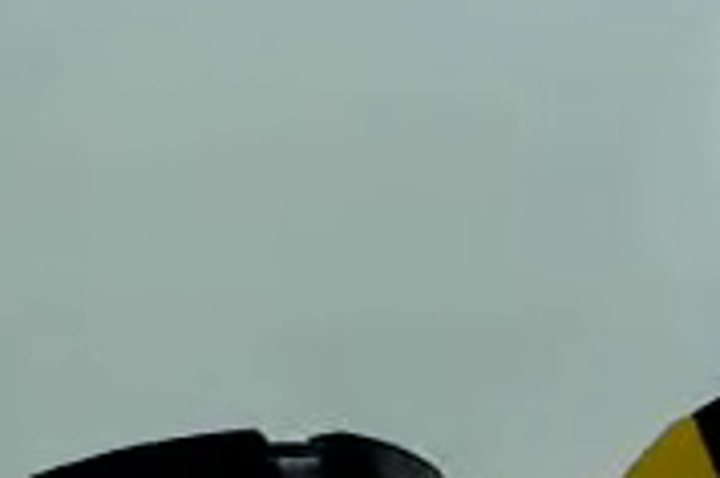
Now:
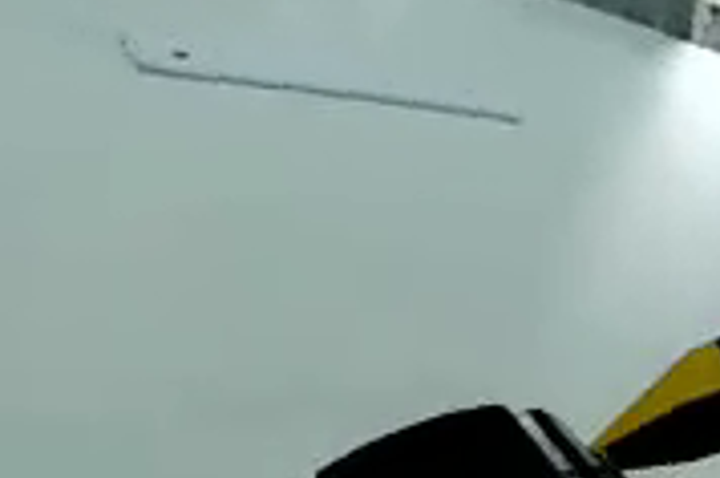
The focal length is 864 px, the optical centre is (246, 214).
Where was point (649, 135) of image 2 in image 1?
out of view
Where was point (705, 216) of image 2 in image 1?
out of view
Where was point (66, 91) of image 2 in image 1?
out of view
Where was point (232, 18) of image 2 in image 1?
out of view
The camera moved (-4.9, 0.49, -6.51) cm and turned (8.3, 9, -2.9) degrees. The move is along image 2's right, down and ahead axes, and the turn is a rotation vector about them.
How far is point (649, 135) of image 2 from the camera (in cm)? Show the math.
Same point in image 1: out of view, so can't triangulate
Depth ≈ 67.4 cm
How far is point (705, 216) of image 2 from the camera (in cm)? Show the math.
Same point in image 1: out of view, so can't triangulate
Depth ≈ 53.2 cm
